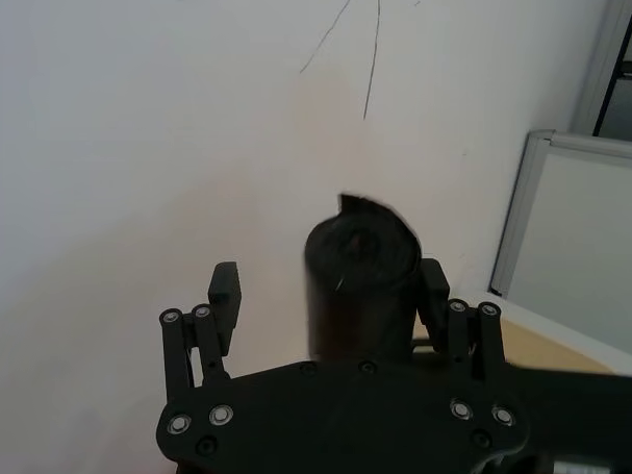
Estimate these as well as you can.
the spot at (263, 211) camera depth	275 mm
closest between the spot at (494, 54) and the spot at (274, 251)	the spot at (274, 251)
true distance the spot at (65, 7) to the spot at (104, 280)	126 mm
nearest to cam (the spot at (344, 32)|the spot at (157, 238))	the spot at (157, 238)
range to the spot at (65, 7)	157 mm
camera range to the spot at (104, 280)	213 mm
